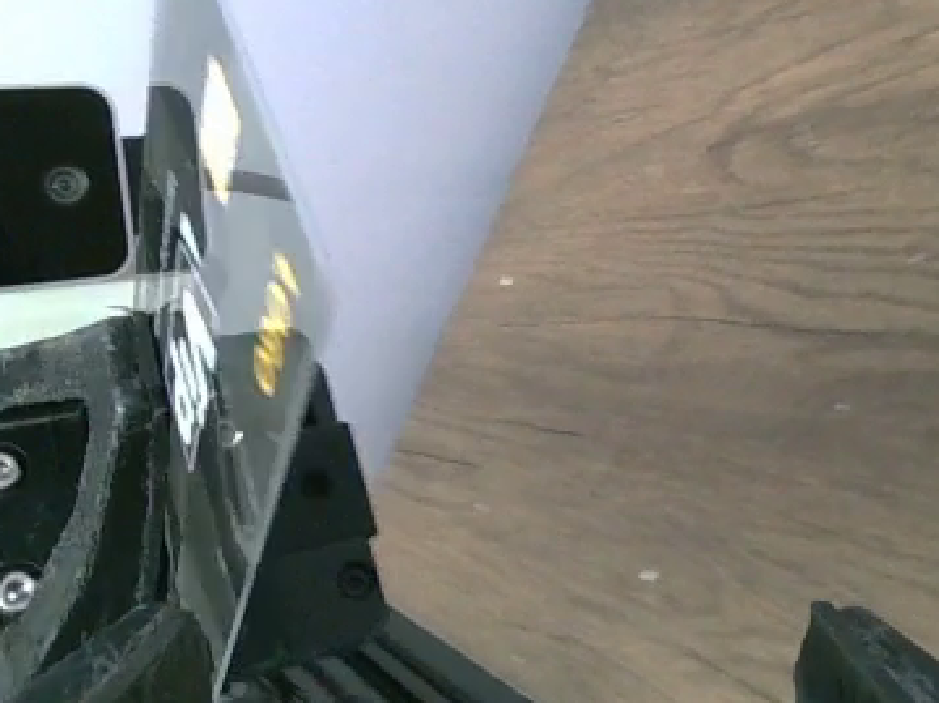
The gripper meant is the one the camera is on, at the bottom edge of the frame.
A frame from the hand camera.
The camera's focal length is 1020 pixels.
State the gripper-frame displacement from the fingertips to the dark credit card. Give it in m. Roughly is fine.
left: 0.03 metres, up: 0.04 metres, forward: 0.01 metres
